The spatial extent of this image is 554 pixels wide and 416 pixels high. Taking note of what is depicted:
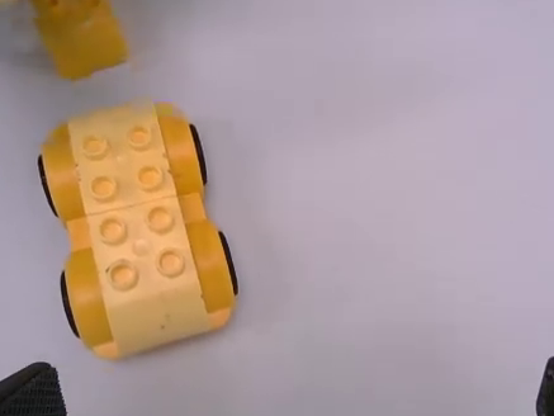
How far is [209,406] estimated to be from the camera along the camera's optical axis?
19.6 centimetres

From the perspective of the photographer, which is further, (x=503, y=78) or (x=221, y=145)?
(x=503, y=78)

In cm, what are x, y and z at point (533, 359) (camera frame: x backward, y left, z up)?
(-22.2, -11.7, -6.9)

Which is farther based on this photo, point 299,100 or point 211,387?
point 299,100

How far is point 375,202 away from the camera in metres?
0.234

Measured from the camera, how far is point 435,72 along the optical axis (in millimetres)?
262

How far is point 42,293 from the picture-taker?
0.200 m

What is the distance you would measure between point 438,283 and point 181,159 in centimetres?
12.7

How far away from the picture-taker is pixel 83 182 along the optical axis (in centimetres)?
17.5

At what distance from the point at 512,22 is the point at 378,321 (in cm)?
19.5

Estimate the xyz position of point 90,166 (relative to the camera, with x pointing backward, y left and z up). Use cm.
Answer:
(-17.7, 6.5, 1.4)

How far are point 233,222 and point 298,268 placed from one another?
3.5cm

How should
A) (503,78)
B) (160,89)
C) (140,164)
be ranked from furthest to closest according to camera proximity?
(503,78), (160,89), (140,164)

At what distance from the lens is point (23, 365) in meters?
0.191

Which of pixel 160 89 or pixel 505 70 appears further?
pixel 505 70

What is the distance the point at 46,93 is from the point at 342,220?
145mm

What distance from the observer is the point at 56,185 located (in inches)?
7.15

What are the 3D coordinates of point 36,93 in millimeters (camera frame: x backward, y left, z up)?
(-225, 108, 51)

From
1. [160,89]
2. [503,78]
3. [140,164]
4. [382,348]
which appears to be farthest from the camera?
[503,78]

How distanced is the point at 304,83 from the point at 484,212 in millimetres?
110

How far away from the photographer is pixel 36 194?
211 millimetres

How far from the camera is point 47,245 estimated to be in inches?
8.09

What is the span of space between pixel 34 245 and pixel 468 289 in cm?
19.0
